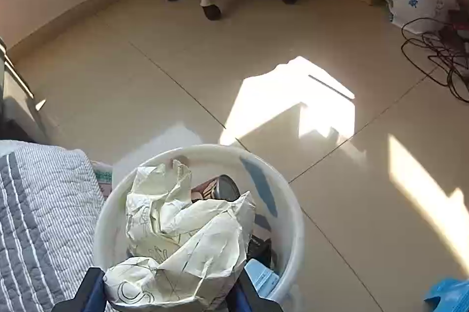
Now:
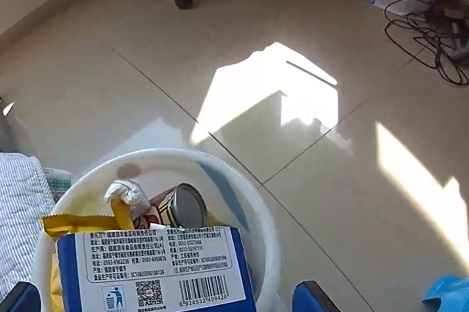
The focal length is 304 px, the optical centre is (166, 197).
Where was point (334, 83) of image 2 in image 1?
[352, 98]
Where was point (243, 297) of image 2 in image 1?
moved
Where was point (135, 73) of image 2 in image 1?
[166, 79]
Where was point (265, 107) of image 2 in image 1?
[287, 118]
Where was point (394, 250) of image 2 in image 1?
[401, 252]
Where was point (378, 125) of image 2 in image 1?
[391, 138]
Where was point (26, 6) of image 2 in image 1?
[58, 7]
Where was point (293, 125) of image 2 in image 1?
[311, 135]
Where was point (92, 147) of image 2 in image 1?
[125, 145]
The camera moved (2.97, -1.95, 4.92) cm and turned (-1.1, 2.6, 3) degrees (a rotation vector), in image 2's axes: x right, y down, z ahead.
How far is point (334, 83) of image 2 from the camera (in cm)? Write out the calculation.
Same point in image 1: (352, 98)
Lens distortion: too large to triangulate
Depth ≈ 60.6 cm
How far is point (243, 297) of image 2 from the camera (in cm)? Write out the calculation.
Same point in image 1: it moved, so can't triangulate
Depth ≈ 16.7 cm
